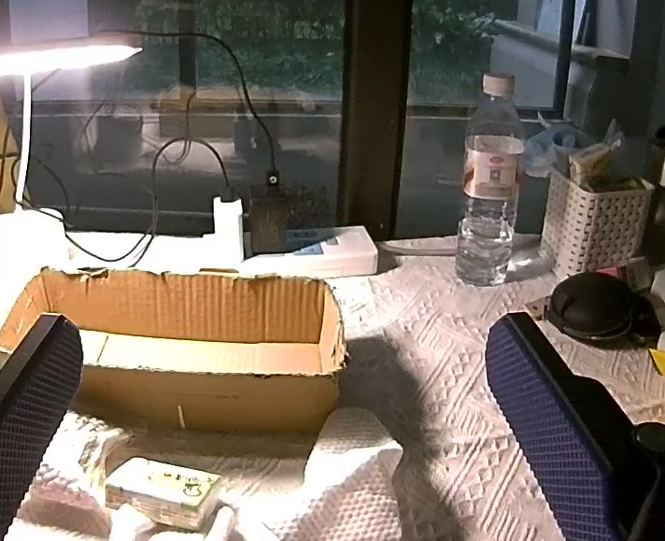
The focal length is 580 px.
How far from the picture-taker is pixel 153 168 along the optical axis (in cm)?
72.5

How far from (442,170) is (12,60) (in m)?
0.566

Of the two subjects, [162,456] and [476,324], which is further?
[476,324]

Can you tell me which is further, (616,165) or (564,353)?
(616,165)

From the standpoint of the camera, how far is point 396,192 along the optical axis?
2.416 feet

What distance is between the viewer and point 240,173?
75.3 centimetres

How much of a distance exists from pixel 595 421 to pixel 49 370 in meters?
0.097

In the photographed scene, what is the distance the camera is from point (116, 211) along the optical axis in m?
0.717

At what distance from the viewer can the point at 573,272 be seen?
1.982 ft

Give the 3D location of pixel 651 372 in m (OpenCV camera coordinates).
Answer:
(0.296, 0.107, 0.475)

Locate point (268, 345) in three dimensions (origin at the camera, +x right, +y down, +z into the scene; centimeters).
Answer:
(-5.6, 6.8, 51.4)

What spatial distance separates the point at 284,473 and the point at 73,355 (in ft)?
1.011

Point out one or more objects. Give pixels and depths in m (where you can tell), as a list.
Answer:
- water bottle (488,183)
- lit desk lamp (43,59): 0.363 m
- power strip (324,253): 0.624 m
- tissue pack (164,491): 0.325 m

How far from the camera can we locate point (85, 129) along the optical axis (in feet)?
2.215

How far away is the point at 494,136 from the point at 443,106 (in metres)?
0.218

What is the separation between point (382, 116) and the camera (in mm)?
679

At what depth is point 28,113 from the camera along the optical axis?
1.552ft

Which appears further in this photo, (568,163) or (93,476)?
(568,163)
